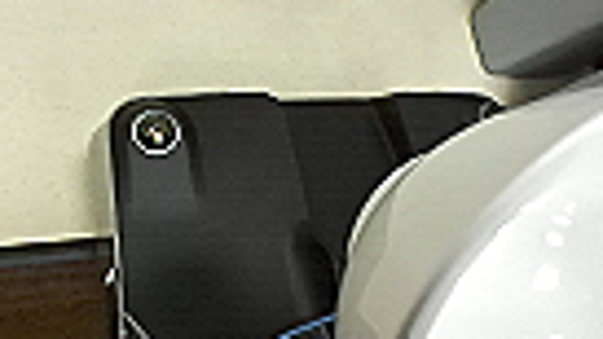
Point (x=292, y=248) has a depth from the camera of 46.8 centimeters.
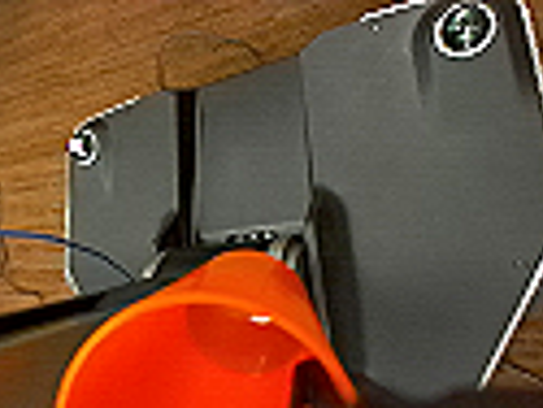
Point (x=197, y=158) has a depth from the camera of 57.8 centimeters.
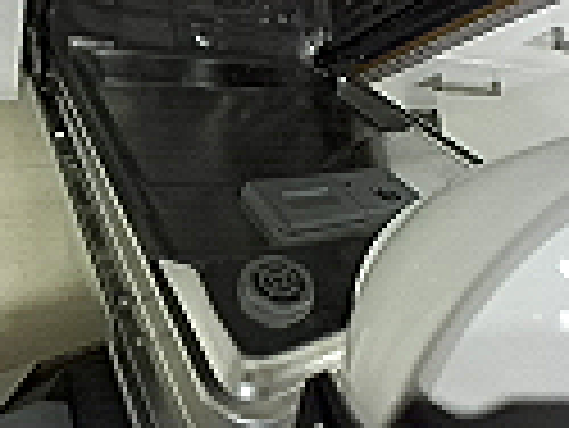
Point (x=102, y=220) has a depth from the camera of 38.1 centimeters.
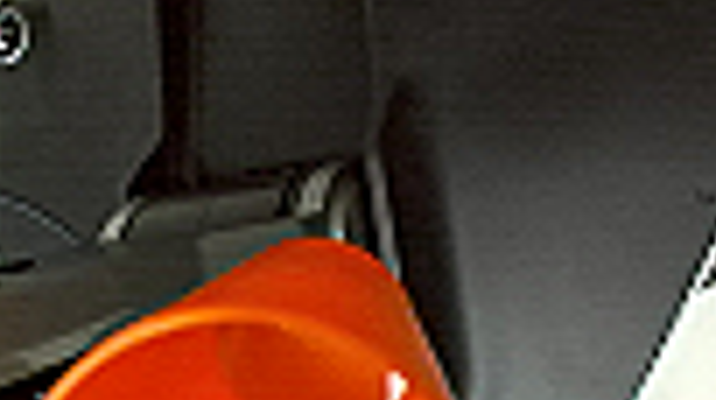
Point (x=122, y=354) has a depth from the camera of 11.8 centimeters.
